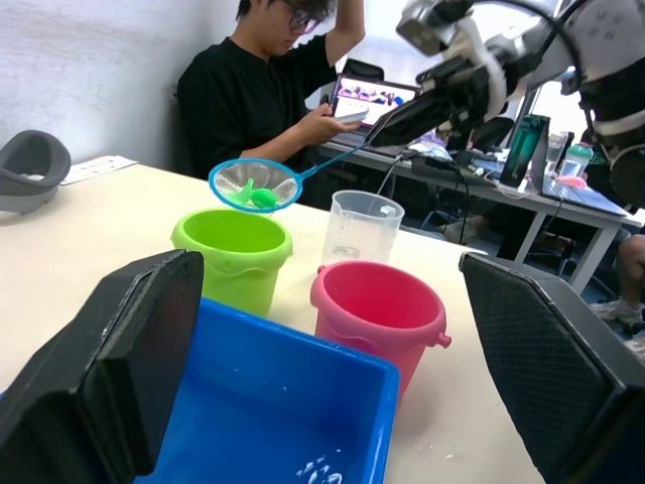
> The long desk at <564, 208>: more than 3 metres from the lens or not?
nope
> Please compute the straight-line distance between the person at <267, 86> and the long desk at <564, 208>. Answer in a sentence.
It comes to 1.004 metres.
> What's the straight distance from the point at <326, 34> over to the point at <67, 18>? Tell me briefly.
Estimated: 0.614 metres.
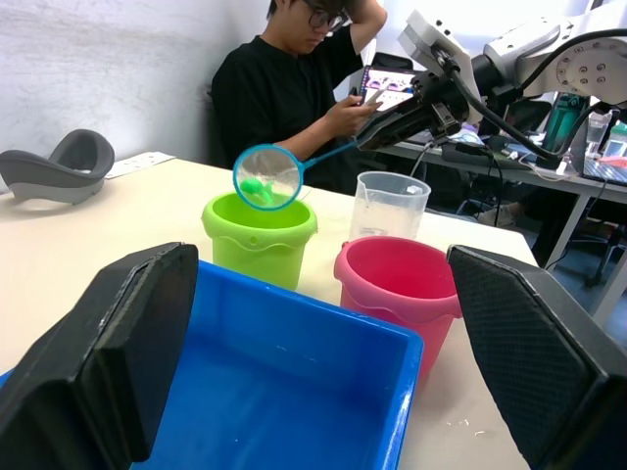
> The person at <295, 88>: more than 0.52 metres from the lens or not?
yep
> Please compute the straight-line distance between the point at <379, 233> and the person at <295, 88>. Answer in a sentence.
It comes to 0.667 metres.
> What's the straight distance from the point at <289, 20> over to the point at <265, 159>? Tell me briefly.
Estimated: 0.709 metres.
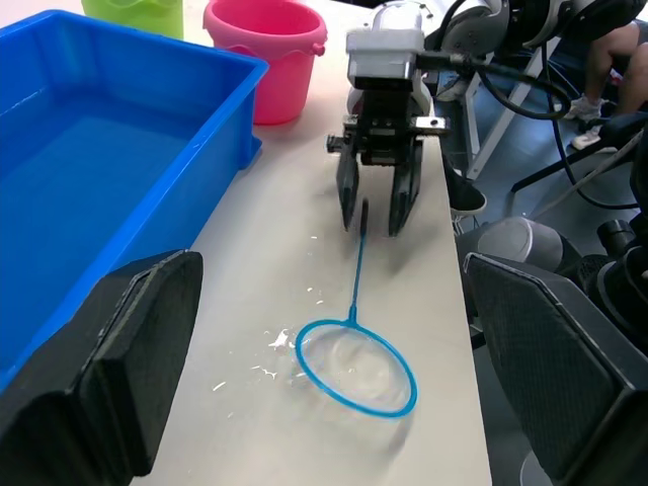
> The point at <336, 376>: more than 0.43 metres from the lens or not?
nope
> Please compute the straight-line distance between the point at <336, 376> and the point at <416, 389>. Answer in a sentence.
It comes to 0.047 metres.
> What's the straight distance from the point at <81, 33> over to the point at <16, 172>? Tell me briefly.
Estimated: 0.127 metres.
